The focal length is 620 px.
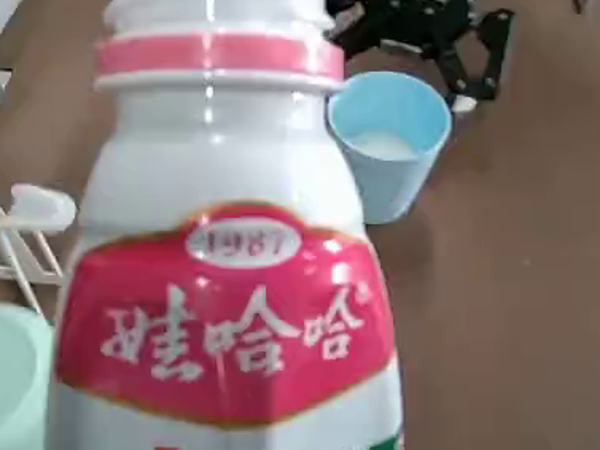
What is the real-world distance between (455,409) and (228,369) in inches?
12.32

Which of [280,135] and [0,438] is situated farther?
[0,438]

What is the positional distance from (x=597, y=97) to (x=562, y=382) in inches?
10.52

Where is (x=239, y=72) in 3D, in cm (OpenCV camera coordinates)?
(-0.8, -2.1, 8.7)

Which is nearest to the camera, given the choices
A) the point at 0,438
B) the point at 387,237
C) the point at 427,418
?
the point at 0,438

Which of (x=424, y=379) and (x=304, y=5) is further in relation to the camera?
(x=424, y=379)

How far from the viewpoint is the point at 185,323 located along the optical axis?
0.082 m

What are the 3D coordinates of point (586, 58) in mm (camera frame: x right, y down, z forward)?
(255, -149, 552)

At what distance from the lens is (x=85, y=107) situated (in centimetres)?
49.1

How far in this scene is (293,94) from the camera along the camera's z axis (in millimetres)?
92

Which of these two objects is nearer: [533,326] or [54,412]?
[54,412]

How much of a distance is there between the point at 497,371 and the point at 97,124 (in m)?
0.342

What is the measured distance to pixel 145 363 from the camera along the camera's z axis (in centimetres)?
8.4

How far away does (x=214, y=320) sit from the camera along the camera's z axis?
82mm

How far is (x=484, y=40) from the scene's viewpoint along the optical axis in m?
0.408

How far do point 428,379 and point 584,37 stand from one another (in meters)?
0.377

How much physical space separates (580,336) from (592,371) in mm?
24

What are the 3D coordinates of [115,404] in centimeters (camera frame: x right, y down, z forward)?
(-2.6, 2.5, 8.5)

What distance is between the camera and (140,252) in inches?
3.36

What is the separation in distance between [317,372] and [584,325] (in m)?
0.365

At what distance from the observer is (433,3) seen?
0.383 meters

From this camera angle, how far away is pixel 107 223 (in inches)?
3.52

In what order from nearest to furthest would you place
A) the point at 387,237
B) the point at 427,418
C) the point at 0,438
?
the point at 0,438 → the point at 427,418 → the point at 387,237
